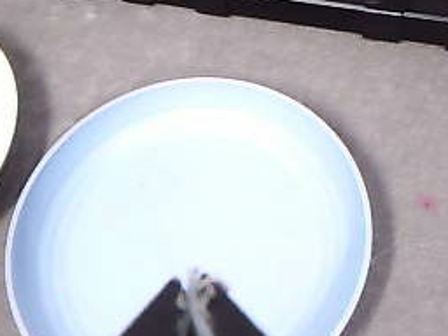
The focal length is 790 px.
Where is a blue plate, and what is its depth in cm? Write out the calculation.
Position in the image: (198, 174)
Edges: (7, 236), (369, 217)
Apparent size = √((369 − 7)² + (236 − 217)²) = 362 px
Physical size ≈ 20.3 cm
Distance = focal length × physical size ÷ apparent size = 790 × 20.3 ÷ 362 = 44.3 cm
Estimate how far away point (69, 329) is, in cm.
43.5
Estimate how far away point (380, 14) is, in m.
0.48
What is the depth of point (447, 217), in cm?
42.7
